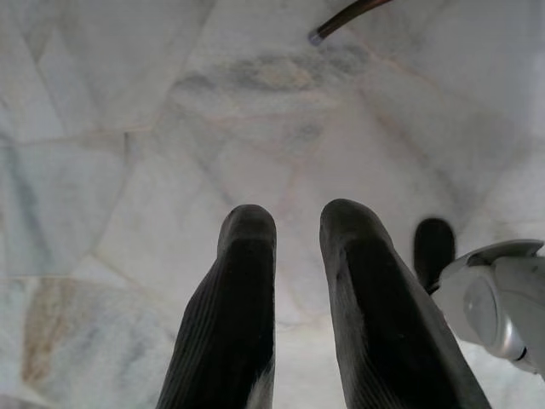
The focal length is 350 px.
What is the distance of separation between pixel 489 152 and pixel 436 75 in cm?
16.7

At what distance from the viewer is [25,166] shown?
85.0cm

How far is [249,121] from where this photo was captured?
2.272 feet

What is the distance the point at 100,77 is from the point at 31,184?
0.31 m

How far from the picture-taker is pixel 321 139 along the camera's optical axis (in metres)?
0.66

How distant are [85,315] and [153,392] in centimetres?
23.6

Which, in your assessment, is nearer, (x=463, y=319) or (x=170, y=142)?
(x=463, y=319)

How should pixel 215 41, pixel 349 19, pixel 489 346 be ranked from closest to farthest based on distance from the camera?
pixel 489 346, pixel 349 19, pixel 215 41

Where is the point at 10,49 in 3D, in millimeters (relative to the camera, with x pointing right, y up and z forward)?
(-663, 396, 861)

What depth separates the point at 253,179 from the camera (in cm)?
69.4

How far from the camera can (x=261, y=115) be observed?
68.7 cm

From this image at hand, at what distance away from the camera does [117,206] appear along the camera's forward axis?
0.78 metres

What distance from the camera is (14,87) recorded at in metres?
0.86

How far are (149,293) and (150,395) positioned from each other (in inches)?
9.10

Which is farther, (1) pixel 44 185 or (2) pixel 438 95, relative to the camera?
(1) pixel 44 185

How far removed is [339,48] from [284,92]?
12.9cm

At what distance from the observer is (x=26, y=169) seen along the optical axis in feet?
2.79

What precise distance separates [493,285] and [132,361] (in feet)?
2.48

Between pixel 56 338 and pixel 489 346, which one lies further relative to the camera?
pixel 56 338

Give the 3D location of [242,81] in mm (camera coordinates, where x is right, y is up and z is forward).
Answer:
(-68, 254, 695)

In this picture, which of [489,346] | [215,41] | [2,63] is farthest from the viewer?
[2,63]

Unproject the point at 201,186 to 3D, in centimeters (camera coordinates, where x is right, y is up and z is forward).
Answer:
(-15.4, 4.4, 72.0)

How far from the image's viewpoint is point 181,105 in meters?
0.73
